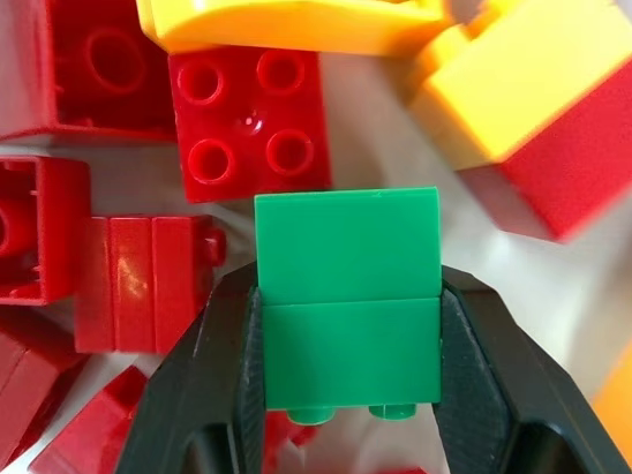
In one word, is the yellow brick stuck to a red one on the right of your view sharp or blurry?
Blurry

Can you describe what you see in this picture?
Black gripper fingers are holding a green toy block above a pale surface scattered with red, yellow and orange toy bricks.

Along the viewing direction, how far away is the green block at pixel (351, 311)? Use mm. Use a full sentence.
The distance between the lens and the green block at pixel (351, 311) is 81 mm.

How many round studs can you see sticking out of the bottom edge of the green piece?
Two green studs are visible.

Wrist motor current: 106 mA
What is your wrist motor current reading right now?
It reads 106 mA.

